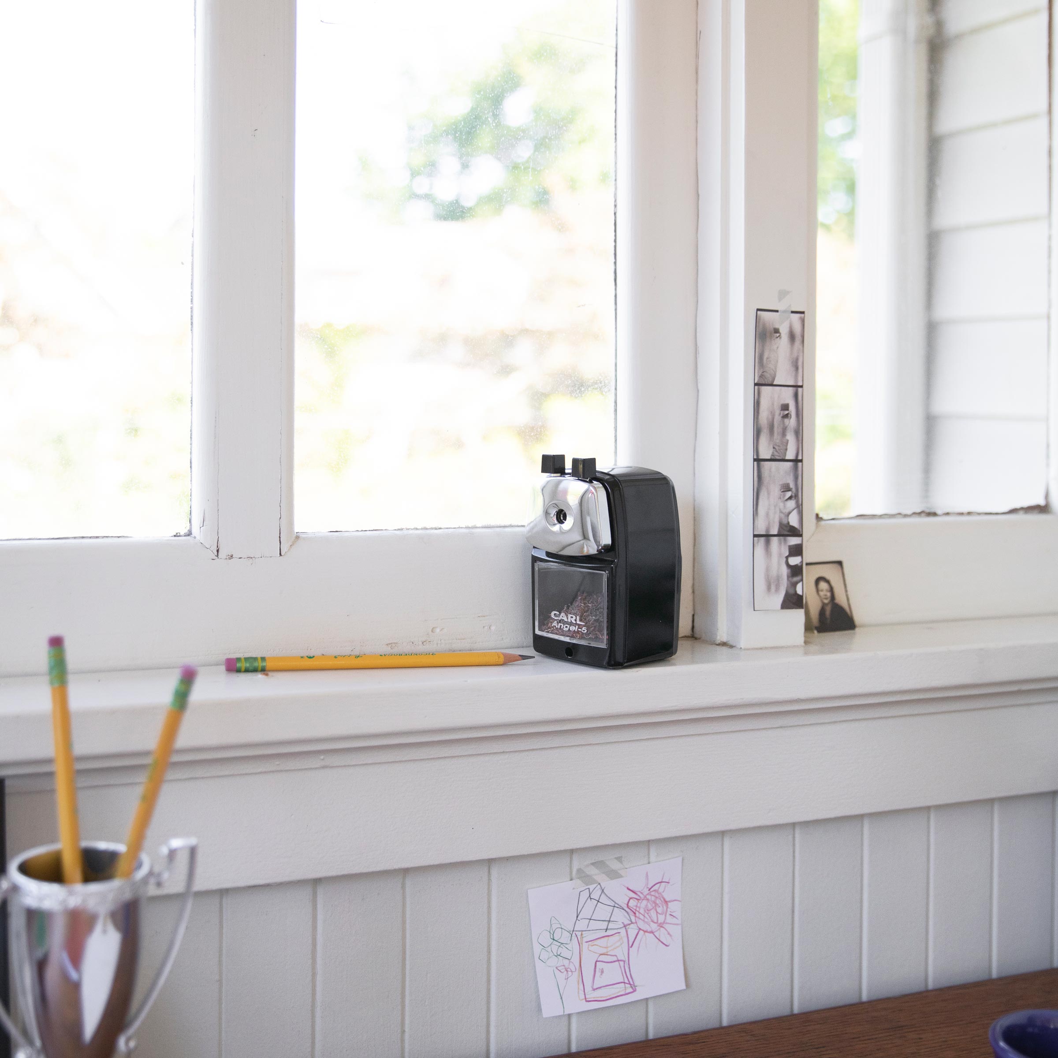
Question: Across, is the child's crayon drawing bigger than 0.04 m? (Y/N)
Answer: Y

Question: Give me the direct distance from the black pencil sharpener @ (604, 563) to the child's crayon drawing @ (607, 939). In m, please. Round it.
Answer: 0.23 m

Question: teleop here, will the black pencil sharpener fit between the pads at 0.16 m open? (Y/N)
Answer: Y

